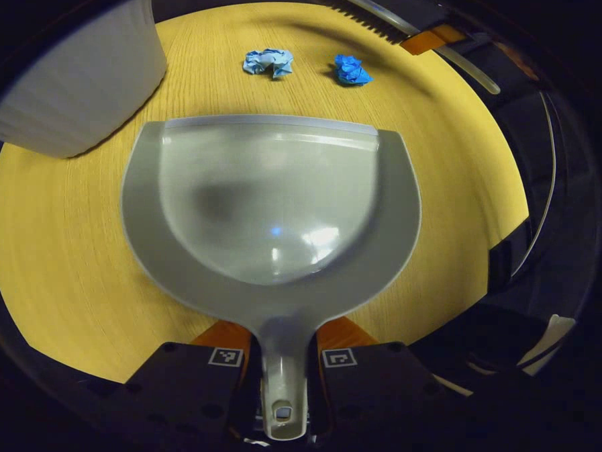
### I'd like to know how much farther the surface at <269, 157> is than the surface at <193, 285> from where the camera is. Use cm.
4.3

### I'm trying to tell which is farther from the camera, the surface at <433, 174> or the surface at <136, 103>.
surface at <433, 174>

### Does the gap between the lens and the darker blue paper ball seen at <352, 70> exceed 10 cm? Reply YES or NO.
YES

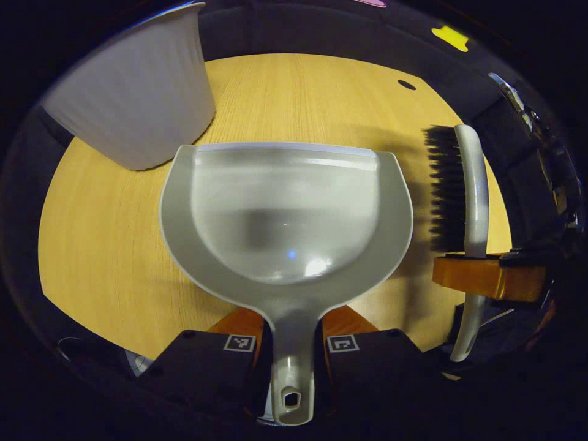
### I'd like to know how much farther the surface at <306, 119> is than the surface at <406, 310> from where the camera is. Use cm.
3.2

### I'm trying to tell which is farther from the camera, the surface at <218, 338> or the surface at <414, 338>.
surface at <414, 338>

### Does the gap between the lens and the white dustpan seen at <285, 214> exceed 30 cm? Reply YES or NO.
NO

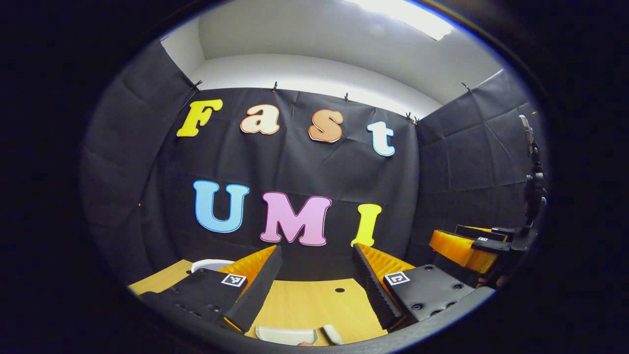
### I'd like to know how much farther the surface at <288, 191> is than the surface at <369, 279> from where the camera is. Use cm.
41.8

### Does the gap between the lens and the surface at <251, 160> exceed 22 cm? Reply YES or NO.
YES

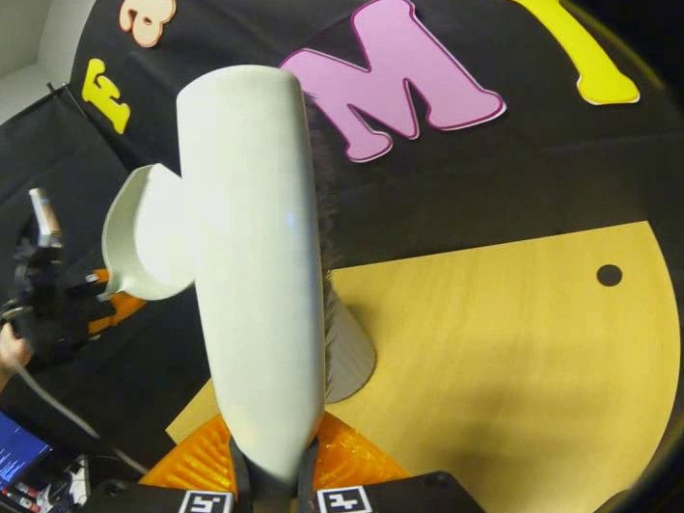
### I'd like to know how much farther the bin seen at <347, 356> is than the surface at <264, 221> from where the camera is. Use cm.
36.8

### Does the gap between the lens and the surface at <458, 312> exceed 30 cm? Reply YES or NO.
YES

